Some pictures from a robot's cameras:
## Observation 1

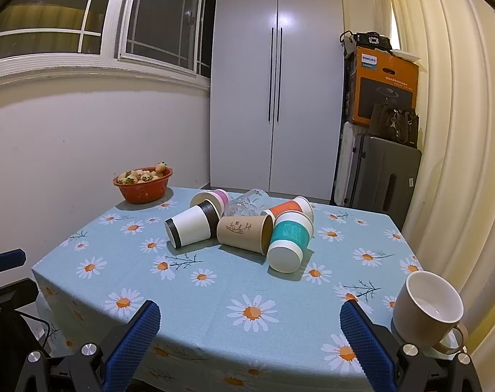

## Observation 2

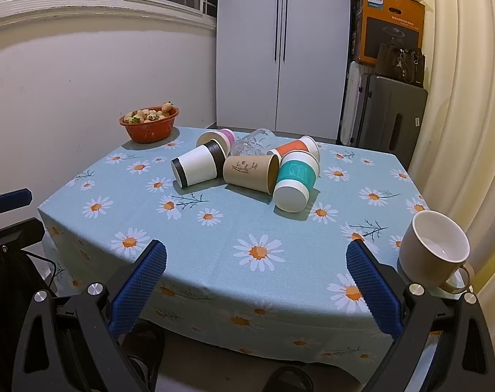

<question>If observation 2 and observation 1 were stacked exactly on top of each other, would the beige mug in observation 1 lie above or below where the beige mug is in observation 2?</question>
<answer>below</answer>
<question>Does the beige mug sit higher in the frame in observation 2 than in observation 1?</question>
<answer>yes</answer>
